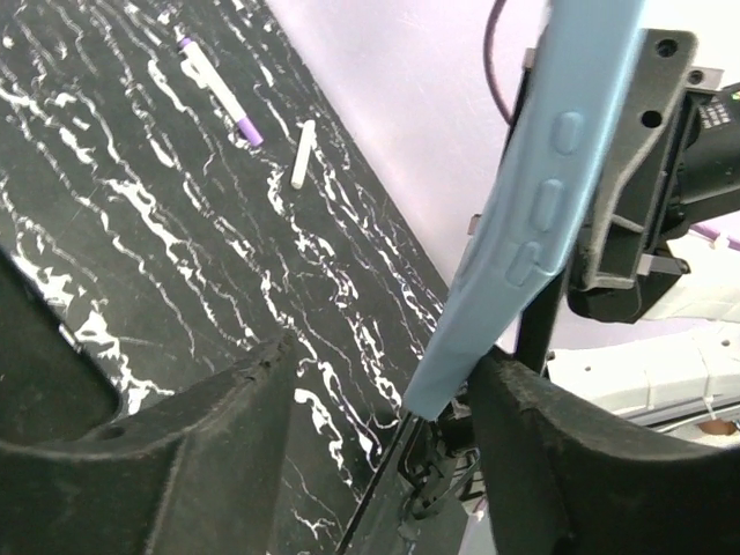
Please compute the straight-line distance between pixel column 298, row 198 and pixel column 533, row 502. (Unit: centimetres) Just about 50.0 centimetres.
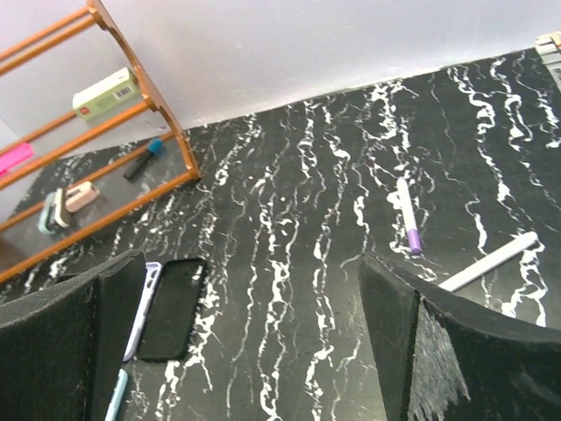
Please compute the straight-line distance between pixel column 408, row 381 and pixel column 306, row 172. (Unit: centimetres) Just about 53.2 centimetres.
